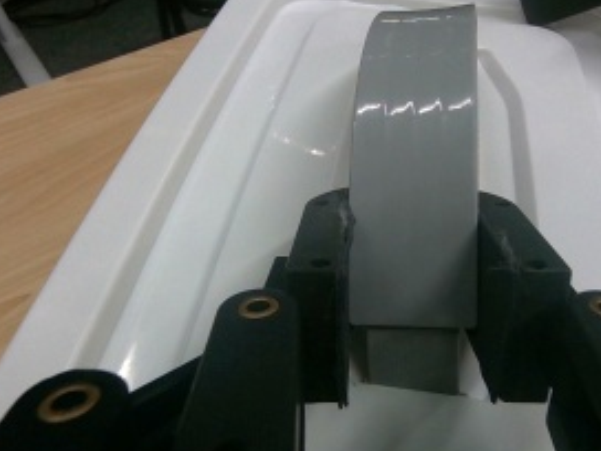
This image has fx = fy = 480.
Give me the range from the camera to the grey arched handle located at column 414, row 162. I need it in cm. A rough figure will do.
9 centimeters
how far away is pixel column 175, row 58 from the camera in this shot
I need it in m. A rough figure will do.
0.42 meters
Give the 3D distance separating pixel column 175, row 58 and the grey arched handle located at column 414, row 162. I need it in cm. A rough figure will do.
37 centimeters
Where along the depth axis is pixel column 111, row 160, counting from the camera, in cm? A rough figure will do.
35 centimeters
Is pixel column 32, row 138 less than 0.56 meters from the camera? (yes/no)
yes
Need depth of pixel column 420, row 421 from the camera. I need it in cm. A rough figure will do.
9 centimeters
